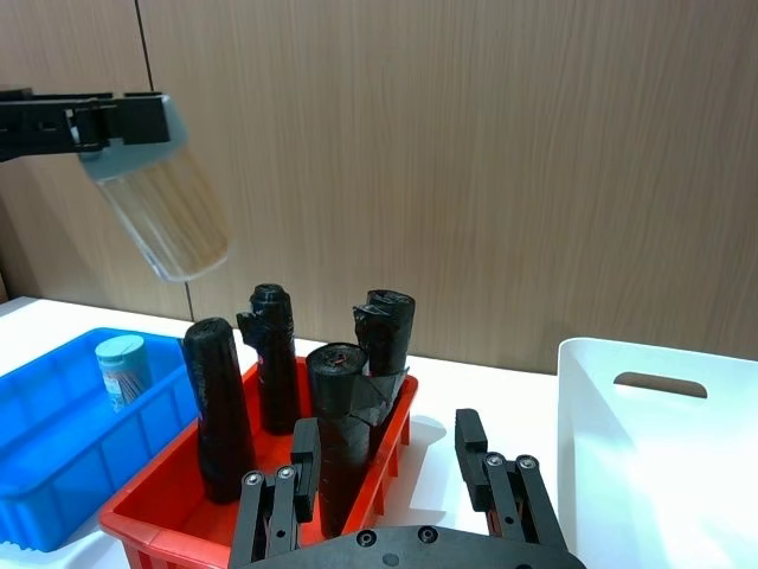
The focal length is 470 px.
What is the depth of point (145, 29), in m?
0.600
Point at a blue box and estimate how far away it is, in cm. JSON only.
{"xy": [72, 459], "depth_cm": 36.9}
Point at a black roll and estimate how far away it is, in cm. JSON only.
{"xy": [225, 449], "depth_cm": 38.7}
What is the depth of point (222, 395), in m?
0.373
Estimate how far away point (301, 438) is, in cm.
14.9
